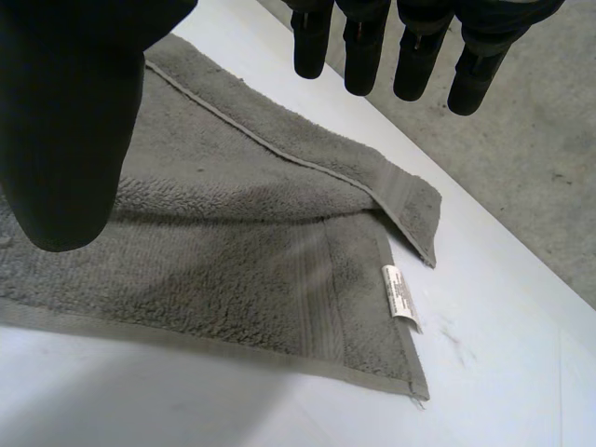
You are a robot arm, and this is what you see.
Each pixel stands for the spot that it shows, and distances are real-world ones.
distance from the spot at (501, 348) to the spot at (184, 323) is roughly 289 mm
From the lens, the small white label @ (399, 296) is about 286 mm away.
Of the spot at (504, 348) and the spot at (184, 323), the one farther from the camera is the spot at (504, 348).
The spot at (119, 400) has a depth from the camera of 146 mm.
Between the spot at (517, 246) and the spot at (279, 394), the one lying at greater depth is the spot at (517, 246).
The Euclidean distance from the spot at (545, 101) to the spot at (279, 394) measures 575 mm.
